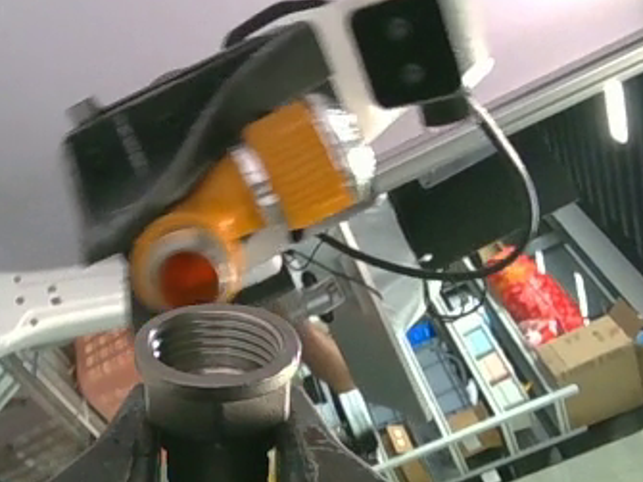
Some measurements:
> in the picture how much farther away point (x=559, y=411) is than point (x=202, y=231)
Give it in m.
About 4.13m.
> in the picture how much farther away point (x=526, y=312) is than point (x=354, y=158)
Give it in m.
About 4.40m.
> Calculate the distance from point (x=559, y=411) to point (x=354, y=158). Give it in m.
About 4.42m.
